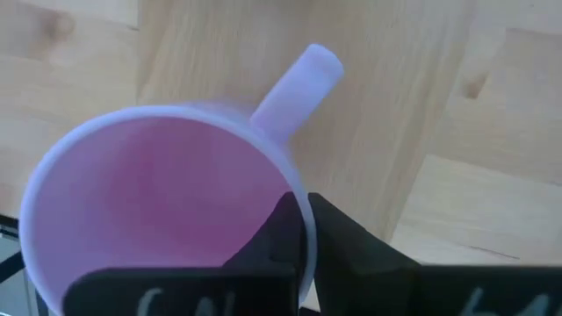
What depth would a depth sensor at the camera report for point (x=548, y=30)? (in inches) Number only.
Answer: 6.8
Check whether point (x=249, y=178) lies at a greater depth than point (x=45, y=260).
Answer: yes
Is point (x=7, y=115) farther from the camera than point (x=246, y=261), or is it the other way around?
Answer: point (x=7, y=115)
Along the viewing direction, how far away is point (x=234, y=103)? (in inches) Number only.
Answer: 7.1
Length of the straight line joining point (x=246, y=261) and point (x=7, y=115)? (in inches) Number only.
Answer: 13.8
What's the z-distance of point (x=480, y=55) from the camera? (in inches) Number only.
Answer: 7.3
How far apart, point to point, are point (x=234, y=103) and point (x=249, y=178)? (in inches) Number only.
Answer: 2.2
